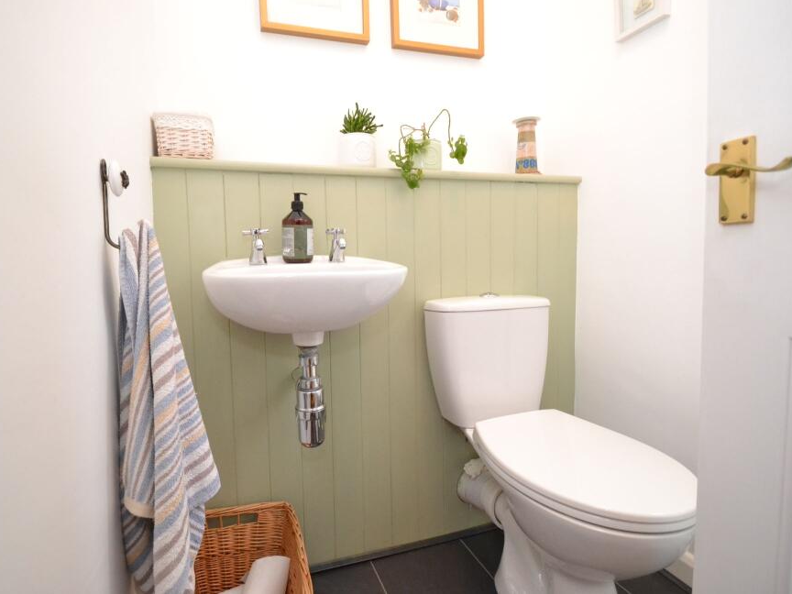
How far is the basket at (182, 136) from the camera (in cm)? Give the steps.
Edge pixels: (153, 136), (214, 136)
Physical span ≈ 15.2 cm
Span in the image = 214 - 153 = 61 px
Focal length ≈ 390 px
Depth = focal length × physical span / span in the image = 390 × 15.2 / 61 = 97.2 cm
